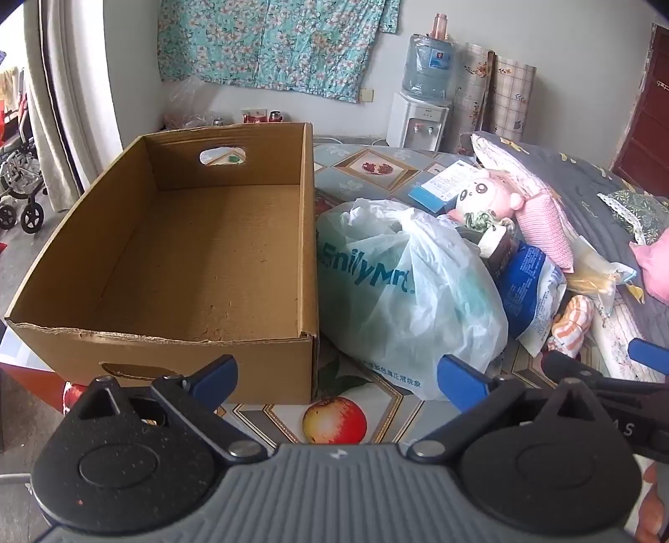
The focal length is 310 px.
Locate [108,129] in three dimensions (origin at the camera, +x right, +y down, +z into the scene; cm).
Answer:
(-110.7, -75.1, 105.8)

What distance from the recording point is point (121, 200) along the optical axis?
1.194 feet

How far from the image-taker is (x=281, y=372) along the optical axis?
0.215m

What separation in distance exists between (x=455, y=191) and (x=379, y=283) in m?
0.311

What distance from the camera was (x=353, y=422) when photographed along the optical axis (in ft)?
0.875

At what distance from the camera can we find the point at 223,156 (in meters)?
0.491

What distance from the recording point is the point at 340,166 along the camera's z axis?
58.3 cm

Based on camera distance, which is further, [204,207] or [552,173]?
[552,173]

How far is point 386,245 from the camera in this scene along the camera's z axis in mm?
277

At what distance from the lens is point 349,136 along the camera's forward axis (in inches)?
72.47

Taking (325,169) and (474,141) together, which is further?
(474,141)

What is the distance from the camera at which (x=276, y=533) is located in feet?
0.121

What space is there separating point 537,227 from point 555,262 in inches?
2.12

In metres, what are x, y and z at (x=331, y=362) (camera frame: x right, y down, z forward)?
(-0.007, 0.077, 0.307)

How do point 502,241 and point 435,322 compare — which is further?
point 502,241

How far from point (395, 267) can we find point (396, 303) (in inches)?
1.40

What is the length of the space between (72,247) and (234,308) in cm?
21.5

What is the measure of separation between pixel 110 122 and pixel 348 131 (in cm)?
140.8

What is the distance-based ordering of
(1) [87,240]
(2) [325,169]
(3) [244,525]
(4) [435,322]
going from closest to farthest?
1. (3) [244,525]
2. (4) [435,322]
3. (1) [87,240]
4. (2) [325,169]

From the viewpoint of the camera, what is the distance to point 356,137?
184.9 cm

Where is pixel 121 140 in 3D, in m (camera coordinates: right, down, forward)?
(-1.058, -0.711, 1.136)

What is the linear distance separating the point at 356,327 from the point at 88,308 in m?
0.323

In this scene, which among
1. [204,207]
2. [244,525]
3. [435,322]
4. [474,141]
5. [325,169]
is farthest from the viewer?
[474,141]
